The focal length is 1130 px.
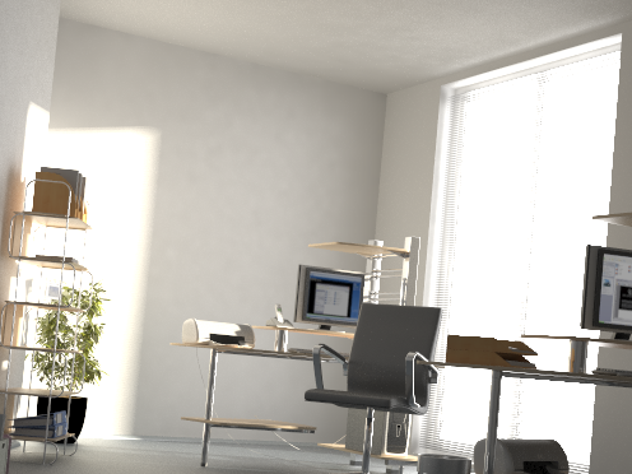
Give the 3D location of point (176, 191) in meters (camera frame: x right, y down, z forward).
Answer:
(-1.05, -0.34, 8.68)

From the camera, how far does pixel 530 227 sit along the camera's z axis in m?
7.81

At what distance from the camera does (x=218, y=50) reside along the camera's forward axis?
8.79 metres

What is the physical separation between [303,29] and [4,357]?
3072mm

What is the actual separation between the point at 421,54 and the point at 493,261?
1.61 metres

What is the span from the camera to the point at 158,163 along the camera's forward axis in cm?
862

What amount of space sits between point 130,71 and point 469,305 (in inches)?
120

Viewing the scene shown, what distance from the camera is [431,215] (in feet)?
28.9

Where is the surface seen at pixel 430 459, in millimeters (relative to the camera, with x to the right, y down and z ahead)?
(428, 836, 4189)

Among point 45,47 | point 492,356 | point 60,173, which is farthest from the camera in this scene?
point 45,47

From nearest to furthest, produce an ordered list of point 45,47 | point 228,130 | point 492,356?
point 492,356 < point 45,47 < point 228,130

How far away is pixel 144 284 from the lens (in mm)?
8514

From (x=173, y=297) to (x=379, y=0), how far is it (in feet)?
9.21

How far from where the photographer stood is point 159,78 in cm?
867

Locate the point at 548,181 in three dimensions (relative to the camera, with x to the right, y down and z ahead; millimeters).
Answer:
(1631, -388, 7894)

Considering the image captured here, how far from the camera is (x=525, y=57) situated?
26.3 feet

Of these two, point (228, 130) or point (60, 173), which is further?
point (228, 130)

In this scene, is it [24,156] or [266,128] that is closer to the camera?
[24,156]

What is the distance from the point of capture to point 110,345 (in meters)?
8.36

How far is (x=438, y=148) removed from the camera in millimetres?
8890

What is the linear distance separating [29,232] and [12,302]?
0.63 metres

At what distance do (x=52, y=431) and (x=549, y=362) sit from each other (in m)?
3.32

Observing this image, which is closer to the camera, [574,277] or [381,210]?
[574,277]
